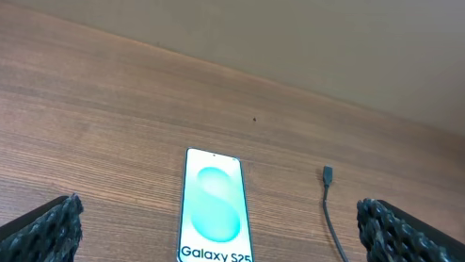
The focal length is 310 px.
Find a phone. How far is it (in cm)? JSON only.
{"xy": [216, 239], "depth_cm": 27.6}
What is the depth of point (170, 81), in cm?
50.2
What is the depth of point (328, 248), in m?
0.320
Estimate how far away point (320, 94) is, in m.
0.671
